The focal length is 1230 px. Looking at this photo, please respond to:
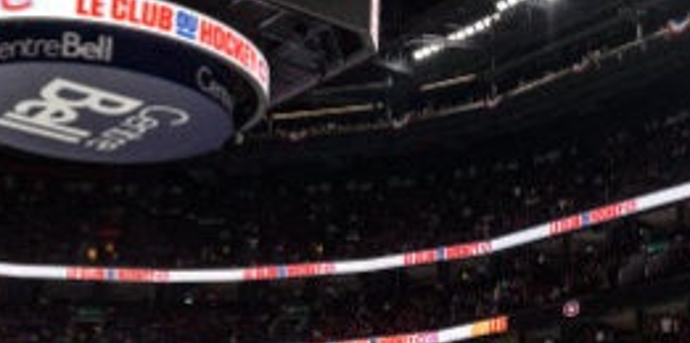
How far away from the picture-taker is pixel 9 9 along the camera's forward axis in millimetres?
12739

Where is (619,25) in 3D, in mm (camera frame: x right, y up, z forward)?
(8583, 4597, 37610)

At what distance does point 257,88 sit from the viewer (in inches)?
561

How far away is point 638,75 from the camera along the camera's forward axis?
4116cm

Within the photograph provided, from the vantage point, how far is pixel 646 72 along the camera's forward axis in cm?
4076

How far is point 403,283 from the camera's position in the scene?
48618mm

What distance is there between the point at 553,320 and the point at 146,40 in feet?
92.1

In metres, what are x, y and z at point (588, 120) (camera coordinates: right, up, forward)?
(9.30, 1.97, 46.23)

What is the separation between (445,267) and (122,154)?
3360 cm

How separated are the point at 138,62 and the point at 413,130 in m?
33.8

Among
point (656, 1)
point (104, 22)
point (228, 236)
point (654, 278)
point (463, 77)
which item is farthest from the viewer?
point (228, 236)

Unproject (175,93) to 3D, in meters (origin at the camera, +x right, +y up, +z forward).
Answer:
(-1.83, 0.86, 13.77)

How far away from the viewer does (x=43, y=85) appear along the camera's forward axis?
44.7 ft

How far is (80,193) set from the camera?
5327 cm

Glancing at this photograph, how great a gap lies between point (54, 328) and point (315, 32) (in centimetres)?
3614

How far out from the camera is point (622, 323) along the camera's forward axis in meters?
41.5

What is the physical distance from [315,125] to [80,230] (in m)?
10.3

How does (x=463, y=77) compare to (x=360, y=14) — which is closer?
(x=360, y=14)

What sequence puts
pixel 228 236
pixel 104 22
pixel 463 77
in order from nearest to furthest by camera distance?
1. pixel 104 22
2. pixel 463 77
3. pixel 228 236

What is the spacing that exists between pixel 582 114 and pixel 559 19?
36.0ft

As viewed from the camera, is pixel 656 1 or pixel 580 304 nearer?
pixel 656 1

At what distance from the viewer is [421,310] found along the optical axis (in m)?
45.1

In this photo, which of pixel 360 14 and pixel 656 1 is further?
pixel 656 1
